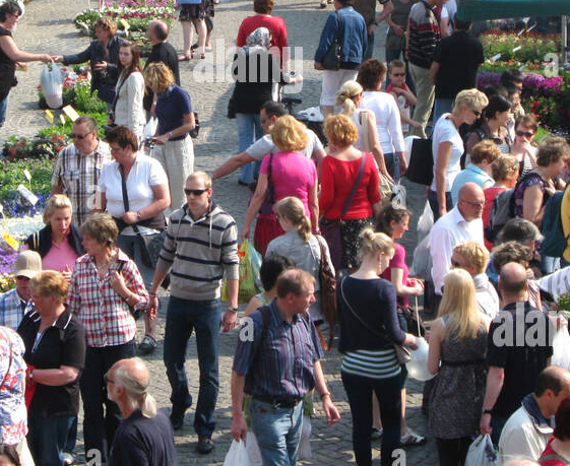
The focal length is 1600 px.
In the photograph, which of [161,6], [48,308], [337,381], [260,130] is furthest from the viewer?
[161,6]

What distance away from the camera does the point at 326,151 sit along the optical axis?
10.8 metres

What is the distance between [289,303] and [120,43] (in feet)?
20.4

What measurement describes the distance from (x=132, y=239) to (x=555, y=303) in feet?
9.79

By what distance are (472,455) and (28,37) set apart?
493 inches

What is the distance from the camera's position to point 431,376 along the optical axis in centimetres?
834

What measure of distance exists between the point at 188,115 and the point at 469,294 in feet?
14.5

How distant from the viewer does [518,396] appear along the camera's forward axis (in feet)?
26.4

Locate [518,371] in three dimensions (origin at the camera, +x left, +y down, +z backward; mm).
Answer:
(-1158, 682, -8013)

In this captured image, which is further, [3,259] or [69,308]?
[3,259]

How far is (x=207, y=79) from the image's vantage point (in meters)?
17.5

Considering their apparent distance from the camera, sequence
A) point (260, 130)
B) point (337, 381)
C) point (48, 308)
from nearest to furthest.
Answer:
point (48, 308) → point (337, 381) → point (260, 130)

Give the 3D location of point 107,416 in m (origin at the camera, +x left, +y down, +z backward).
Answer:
(0.98, 1.01, -8.85)

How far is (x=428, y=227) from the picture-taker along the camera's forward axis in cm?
1174

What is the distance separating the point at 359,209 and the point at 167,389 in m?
1.71

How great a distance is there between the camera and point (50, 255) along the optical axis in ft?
31.0

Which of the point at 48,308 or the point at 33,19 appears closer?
the point at 48,308

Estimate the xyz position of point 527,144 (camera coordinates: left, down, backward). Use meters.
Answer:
(-1.72, -0.63, -11.36)

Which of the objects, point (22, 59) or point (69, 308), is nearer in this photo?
point (69, 308)

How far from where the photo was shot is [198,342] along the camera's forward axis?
9.28 metres

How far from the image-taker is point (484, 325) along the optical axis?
27.1 ft

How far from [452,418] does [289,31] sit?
1184 cm

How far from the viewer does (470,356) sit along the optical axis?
823 centimetres
